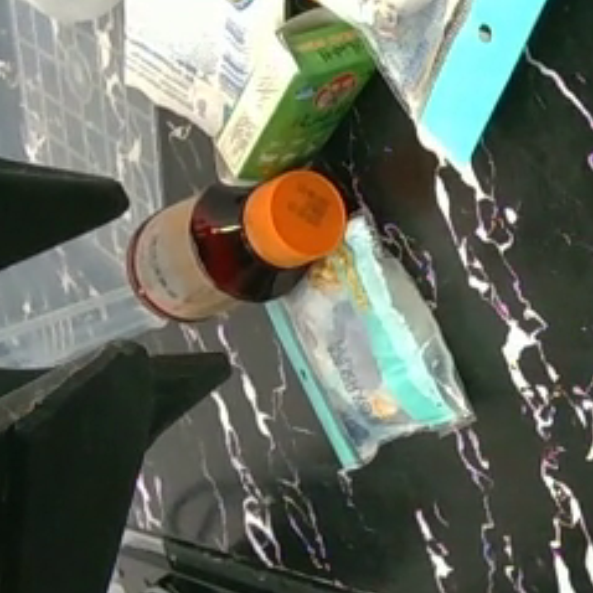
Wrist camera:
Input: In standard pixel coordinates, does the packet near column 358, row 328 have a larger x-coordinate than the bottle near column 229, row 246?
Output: yes
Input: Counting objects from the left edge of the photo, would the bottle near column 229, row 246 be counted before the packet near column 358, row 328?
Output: yes
